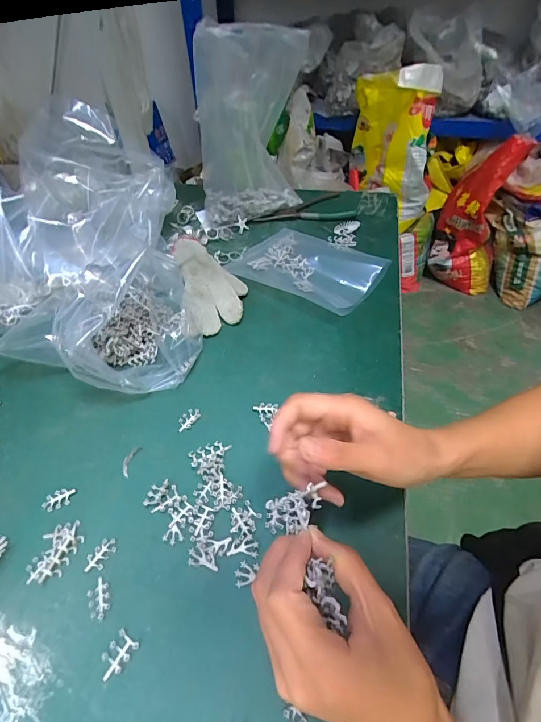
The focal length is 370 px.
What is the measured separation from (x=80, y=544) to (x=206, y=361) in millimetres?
217

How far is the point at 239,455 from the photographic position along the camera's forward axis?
36.2cm

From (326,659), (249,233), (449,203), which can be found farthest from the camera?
(449,203)

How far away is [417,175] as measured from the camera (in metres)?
1.376

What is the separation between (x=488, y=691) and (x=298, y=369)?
1.061ft

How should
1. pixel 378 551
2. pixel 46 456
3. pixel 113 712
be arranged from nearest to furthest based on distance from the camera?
pixel 113 712 < pixel 378 551 < pixel 46 456

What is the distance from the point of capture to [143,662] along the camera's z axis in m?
0.264

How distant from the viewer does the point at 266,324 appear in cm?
47.2

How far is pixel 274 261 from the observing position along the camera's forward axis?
21.71 inches

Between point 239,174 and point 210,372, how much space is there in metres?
0.366

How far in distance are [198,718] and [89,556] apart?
5.55 inches

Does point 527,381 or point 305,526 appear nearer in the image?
point 305,526

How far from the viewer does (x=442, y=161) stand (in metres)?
1.507

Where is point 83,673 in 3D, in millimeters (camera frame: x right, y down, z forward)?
(-132, 221, 262)

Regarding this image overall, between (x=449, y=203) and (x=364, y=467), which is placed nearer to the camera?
(x=364, y=467)

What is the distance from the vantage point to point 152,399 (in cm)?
40.8

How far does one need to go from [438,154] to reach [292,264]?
134.0 centimetres

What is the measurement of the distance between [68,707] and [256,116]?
65.9 cm

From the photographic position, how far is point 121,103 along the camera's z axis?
55.1 centimetres

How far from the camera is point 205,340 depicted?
0.458 meters

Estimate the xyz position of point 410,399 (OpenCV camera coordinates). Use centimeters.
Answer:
(47.7, 13.3, 126.0)

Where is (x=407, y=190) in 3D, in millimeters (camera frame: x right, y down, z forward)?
(521, -646, 1404)

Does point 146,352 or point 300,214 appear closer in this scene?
point 146,352
